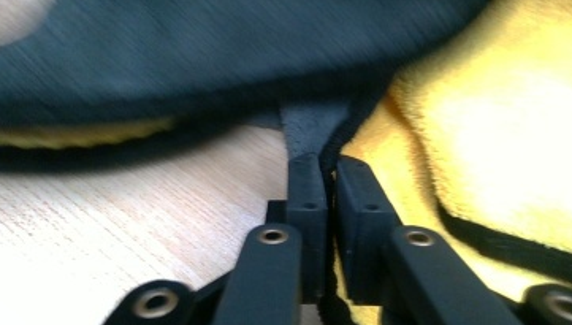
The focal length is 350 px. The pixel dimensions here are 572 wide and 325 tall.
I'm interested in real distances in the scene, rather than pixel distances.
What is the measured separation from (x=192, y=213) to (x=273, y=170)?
3.6 cm

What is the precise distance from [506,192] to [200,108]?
120mm

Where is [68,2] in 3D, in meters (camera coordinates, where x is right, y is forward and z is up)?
(-0.078, 0.127, 0.058)

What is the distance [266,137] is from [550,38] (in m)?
0.15

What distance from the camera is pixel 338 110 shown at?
0.14m

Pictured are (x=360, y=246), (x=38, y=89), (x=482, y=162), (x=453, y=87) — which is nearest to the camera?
(x=360, y=246)

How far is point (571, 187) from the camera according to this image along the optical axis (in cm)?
12.6

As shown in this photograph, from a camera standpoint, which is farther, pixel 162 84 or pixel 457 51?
pixel 457 51

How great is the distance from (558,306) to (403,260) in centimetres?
2.6

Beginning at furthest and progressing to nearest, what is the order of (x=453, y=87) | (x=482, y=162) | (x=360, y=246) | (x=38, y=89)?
(x=453, y=87) > (x=482, y=162) > (x=38, y=89) > (x=360, y=246)

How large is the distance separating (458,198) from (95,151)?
136mm

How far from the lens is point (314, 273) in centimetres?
8.1

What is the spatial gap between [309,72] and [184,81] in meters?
0.04

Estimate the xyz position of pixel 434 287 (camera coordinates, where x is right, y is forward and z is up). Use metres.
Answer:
(0.025, 0.056, -0.021)

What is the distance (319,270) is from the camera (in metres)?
0.08

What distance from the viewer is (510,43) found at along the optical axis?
0.17 metres

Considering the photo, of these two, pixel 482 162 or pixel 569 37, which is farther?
pixel 569 37

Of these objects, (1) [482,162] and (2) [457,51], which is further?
(2) [457,51]

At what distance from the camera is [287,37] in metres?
0.13

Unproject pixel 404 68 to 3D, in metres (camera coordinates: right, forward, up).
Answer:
(0.051, 0.146, 0.040)

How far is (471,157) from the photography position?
0.417ft

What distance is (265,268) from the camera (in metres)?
0.06

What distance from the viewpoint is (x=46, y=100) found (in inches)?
4.22
